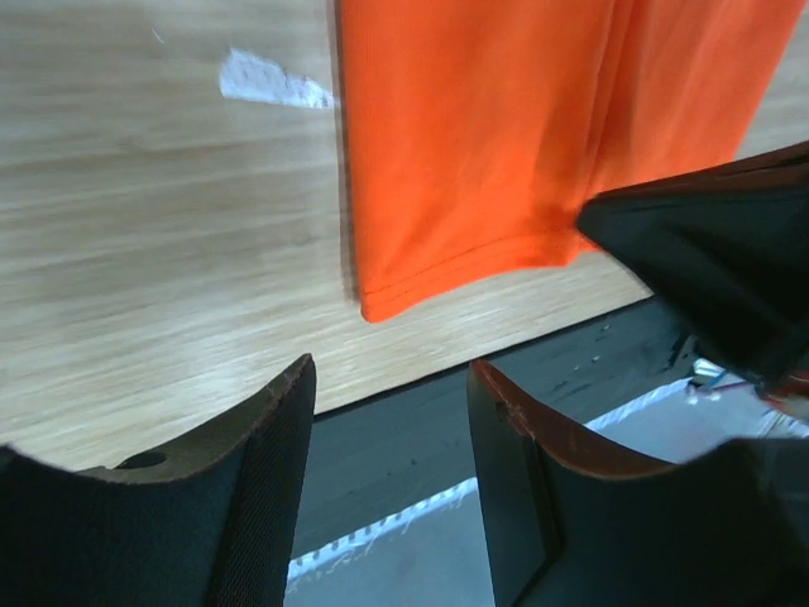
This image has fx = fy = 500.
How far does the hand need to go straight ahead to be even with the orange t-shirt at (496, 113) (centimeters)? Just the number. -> 8.4
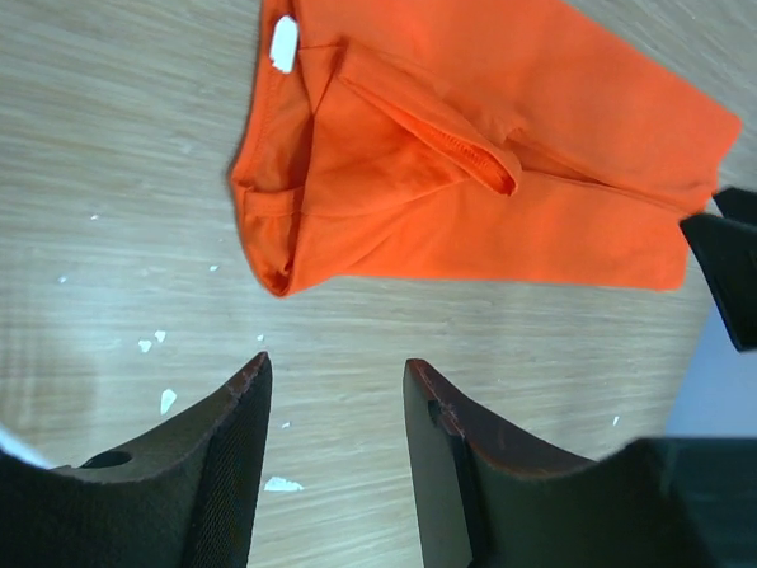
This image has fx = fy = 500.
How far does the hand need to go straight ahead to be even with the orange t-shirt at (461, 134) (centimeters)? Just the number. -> 20.0
